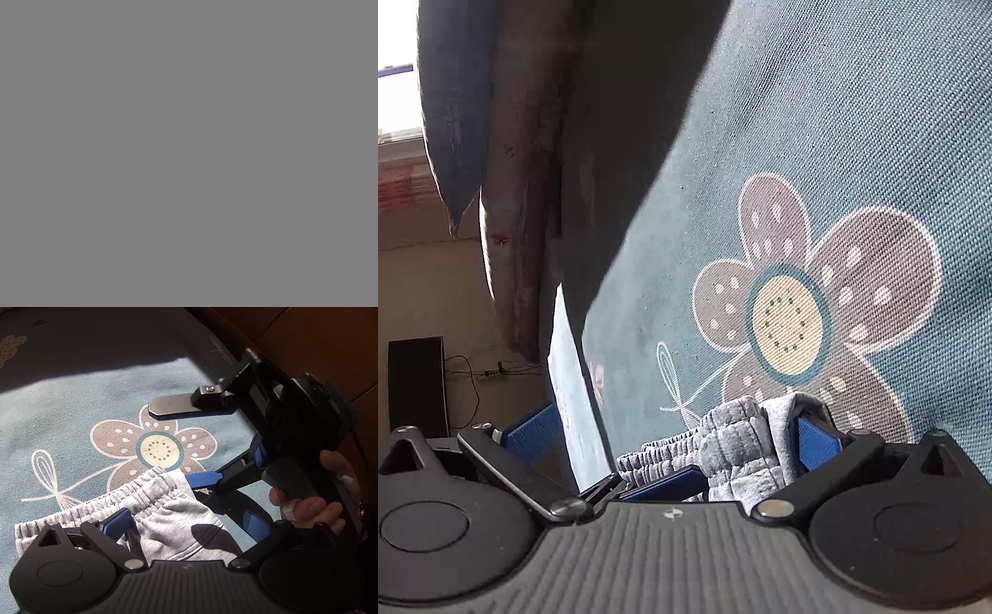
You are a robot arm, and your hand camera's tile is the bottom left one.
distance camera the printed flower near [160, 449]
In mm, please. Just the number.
226
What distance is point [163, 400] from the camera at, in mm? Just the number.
117
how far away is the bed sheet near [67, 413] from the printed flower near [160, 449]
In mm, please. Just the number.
131
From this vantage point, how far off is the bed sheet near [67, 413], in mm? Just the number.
188
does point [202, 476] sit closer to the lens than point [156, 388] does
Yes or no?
yes
